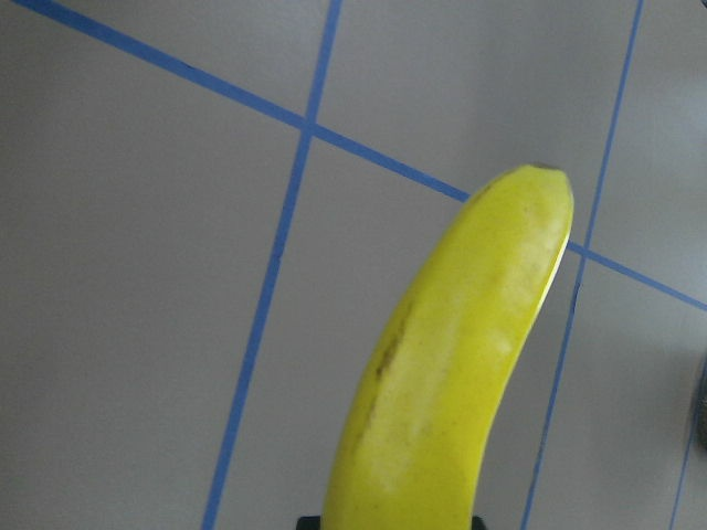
Query: How far is the point at x=215, y=331 from where the picture was taken? Give it in inches. Round it. Answer in JSON.
Result: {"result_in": 15}
Query: Estimate how far from the lens the point at x=588, y=290 is. Give it in inches. Round it. Answer in JSON.
Result: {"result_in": 25}
Query: As seen in the photo, which lies farther from the camera: the point at x=327, y=412 or the point at x=462, y=361? Answer in JSON.
Result: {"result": "point at x=327, y=412"}
Query: If I'm looking through this camera, how far away is the point at x=363, y=484? Give it in inches. Round it. Answer in JSON.
Result: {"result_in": 5}
Query: What's the camera's distance to the point at x=38, y=123? Give it in inches. Round it. Answer in JSON.
Result: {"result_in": 12}
Query: Give me the depth of the point at x=619, y=195. Give it in inches. Round it. Answer in JSON.
Result: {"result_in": 26}
